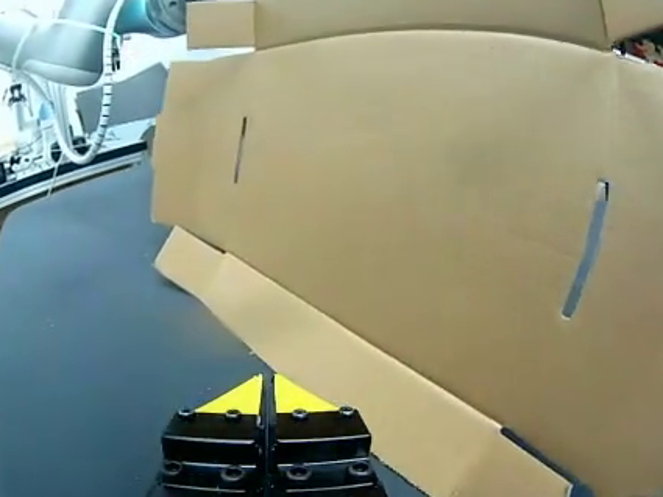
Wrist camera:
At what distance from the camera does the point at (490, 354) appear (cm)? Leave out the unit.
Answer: 10.8
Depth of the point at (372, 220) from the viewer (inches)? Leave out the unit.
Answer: 5.6
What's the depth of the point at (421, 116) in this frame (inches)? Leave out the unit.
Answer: 4.8
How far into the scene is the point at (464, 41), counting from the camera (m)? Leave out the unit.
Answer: 0.105
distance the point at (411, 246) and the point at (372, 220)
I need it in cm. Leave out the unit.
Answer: 2.2
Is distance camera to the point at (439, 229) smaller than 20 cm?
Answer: Yes
